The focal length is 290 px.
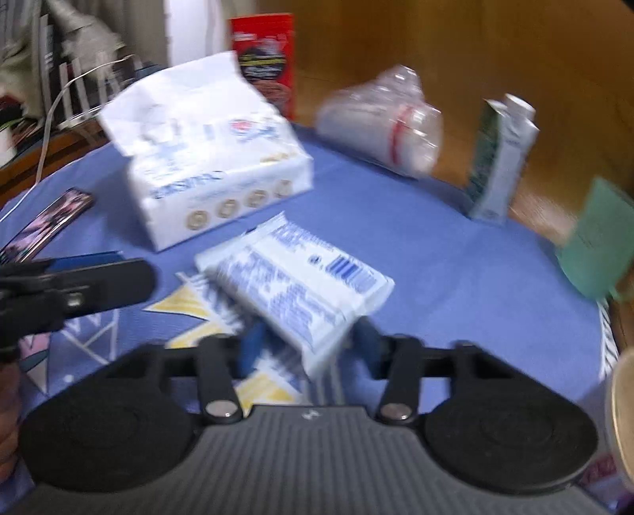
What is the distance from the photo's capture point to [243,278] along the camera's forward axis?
0.528 feet

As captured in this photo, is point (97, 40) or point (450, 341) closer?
point (450, 341)

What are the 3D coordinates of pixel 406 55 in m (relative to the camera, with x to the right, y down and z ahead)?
(0.136, -0.267, 0.320)

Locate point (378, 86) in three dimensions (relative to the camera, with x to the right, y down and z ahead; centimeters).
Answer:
(9.0, -20.8, 32.3)

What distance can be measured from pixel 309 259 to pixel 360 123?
0.219 meters

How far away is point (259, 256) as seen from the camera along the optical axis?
0.174 m

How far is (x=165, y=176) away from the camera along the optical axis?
0.618 feet

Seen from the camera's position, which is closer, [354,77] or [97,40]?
[354,77]

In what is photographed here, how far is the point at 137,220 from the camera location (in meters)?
0.234

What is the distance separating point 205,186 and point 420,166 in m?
0.227

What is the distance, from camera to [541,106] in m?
0.224

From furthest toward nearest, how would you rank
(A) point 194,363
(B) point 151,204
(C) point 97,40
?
(C) point 97,40
(B) point 151,204
(A) point 194,363

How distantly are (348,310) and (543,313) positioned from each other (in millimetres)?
161

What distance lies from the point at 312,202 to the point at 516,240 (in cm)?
20.0

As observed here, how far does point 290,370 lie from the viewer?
0.139 metres

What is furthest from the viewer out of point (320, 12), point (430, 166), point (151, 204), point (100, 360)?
point (320, 12)

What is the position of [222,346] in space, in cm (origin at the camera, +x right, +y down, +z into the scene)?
(-2.7, 3.1, 9.0)

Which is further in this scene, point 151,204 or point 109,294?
point 151,204

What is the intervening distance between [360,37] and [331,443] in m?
0.475

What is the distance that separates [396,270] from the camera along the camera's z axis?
19.6cm

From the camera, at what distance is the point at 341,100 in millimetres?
334

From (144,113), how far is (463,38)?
0.356 metres

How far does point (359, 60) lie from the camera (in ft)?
1.239
